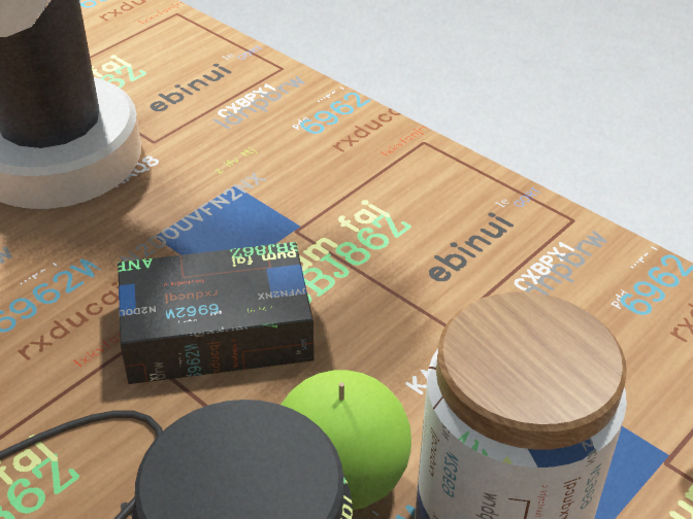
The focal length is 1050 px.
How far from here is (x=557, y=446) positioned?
1.324 ft

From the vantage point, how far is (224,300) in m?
0.575

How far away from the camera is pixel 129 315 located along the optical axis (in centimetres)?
56.6

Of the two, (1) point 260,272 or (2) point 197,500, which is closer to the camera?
(2) point 197,500

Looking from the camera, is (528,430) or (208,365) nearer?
(528,430)

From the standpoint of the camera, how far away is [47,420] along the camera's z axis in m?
0.556

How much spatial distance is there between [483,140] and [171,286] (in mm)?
1345

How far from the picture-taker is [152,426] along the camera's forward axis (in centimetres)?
55.0

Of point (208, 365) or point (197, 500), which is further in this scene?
point (208, 365)

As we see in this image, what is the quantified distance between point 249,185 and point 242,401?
313mm

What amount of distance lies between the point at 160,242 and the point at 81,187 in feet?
0.217

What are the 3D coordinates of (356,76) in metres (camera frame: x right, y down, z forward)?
(0.019, -0.350, 2.012)

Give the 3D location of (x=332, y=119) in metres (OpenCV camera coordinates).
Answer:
(-0.010, -0.101, 0.758)

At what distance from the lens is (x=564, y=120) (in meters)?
1.909

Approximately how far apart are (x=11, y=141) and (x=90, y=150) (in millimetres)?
54

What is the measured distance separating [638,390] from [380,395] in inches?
6.43

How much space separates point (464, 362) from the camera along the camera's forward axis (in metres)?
0.418

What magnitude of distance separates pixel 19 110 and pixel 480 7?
1.679 metres

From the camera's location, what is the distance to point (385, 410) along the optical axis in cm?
49.1

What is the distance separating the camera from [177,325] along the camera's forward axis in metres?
0.561

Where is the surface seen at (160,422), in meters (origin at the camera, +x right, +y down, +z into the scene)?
(-0.099, 0.087, 0.556)
